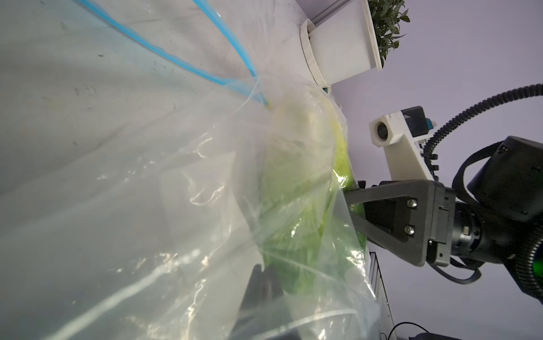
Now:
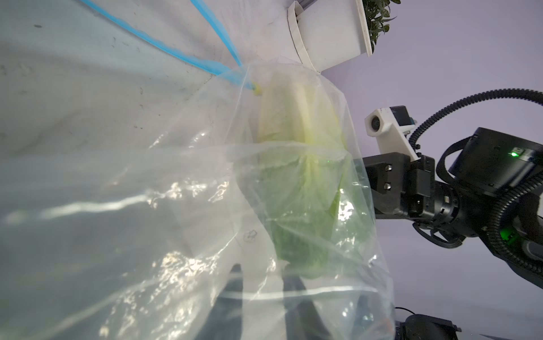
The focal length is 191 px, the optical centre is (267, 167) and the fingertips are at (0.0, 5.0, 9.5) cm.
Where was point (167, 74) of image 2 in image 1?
[194, 92]
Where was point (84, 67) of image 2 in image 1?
[132, 87]
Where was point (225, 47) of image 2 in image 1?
[244, 64]
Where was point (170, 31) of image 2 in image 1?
[197, 54]
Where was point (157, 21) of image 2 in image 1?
[187, 45]
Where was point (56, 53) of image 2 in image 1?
[113, 77]
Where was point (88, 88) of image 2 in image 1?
[135, 104]
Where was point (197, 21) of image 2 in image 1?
[220, 42]
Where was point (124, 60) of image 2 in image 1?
[161, 80]
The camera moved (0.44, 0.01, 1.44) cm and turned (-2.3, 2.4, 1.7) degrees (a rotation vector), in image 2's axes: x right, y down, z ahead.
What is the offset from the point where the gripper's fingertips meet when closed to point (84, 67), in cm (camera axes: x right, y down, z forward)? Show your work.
Match in image 1: (132, 87)
Lens distortion: small
Corrected for the turn = (132, 87) rotated by (2.3, -2.4, -1.7) degrees = (114, 79)
Disparity in x = 114 - 84 = 30 px
Pixels from centre = 114 - 267 = -153 px
Depth = (focal length * move right - pixels from centre * move ahead) / disparity = (191 * 0.44 - (-153) * 1.44) / 30 = (84.04 - (-220.32)) / 30 = 304.36 / 30 = 10.1 cm
Right of the camera: about -9.7 cm
Down from the camera: about -5.0 cm
Offset = (right, down, depth) - fingertips = (-9.7, -5.0, 10.1) - (0.0, 5.0, 9.5) = (-9.7, -10.0, 0.6) cm
Between the fingers? no
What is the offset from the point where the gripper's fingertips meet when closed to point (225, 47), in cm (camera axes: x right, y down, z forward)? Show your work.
Match in image 1: (244, 64)
Lens distortion: small
Corrected for the turn = (244, 64) rotated by (2.3, -2.4, -1.7) degrees = (232, 54)
Disparity in x = 232 - 225 = 7 px, too small to triangulate
Depth: about 20.2 cm
Right of the camera: about -4.4 cm
Down from the camera: about -12.0 cm
Offset = (right, down, depth) - fingertips = (-4.4, -12.0, 20.2) - (0.0, 5.0, 9.5) = (-4.4, -17.0, 10.7) cm
Between the fingers? no
